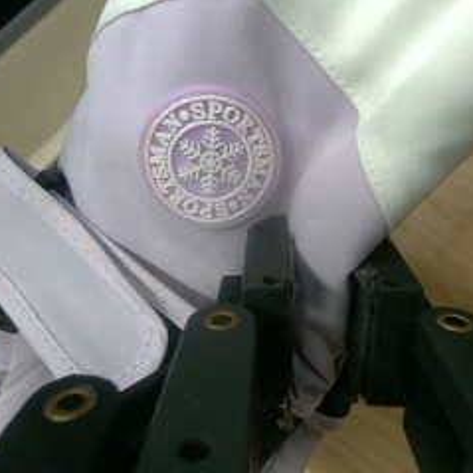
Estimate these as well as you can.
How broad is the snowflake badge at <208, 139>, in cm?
My estimate is 2.6 cm.
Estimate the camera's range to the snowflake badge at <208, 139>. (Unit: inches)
It's roughly 3.3 in from the lens.
